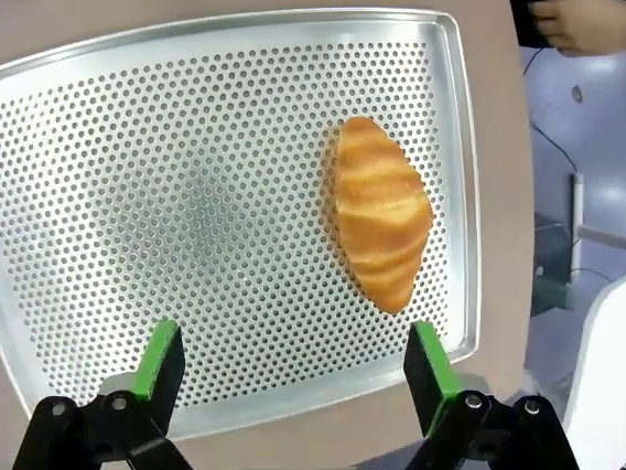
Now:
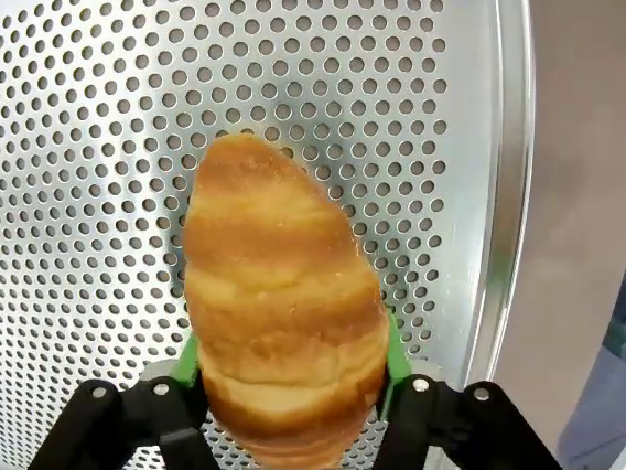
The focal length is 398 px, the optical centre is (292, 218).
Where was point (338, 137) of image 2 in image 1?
[397, 121]
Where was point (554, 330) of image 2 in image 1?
[503, 214]
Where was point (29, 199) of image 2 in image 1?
[243, 158]
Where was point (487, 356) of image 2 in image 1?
[474, 226]
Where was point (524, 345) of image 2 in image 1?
[490, 223]
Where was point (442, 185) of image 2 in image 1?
[438, 140]
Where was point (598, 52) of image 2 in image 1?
[496, 75]
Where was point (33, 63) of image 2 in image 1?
[250, 84]
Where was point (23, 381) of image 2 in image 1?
[207, 299]
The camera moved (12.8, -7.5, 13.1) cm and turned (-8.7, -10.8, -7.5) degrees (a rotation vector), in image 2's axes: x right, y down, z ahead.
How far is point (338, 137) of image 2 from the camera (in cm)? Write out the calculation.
Same point in image 1: (397, 121)
Lens distortion: small
With the camera's turn undone = (397, 121) rotated by (8.7, 10.8, 7.5) degrees = (508, 66)
Disparity in x = 508 - 338 = 170 px
Pixels from centre = 508 - 292 = 216 px
Depth = (focal length * move right - pixels from centre * move ahead) / disparity = (398 * 12.8 - 216 * 13.1) / 170 = (5094.4 - 2829.6) / 170 = 2264.8 / 170 = 13.3 cm
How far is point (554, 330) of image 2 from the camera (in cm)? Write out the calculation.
Same point in image 1: (503, 214)
Lens distortion: too large to triangulate
Depth by eye: about 15.7 cm
